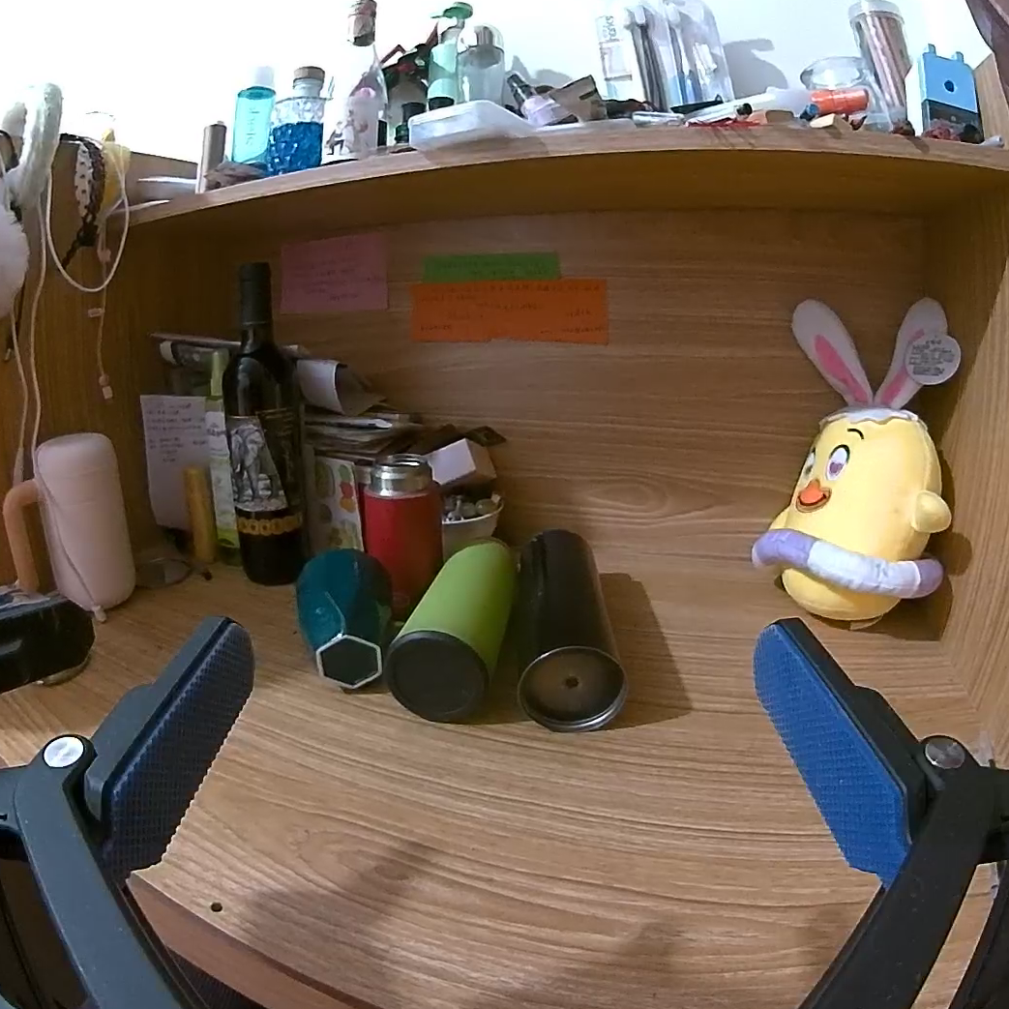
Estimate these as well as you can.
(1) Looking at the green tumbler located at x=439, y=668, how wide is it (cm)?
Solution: 6cm.
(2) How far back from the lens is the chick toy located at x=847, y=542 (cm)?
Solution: 38cm.
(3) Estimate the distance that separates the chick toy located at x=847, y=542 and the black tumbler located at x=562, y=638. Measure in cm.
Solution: 23cm.
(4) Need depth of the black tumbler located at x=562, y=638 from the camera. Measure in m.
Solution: 0.33m.
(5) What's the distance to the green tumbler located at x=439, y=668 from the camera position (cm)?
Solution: 34cm.
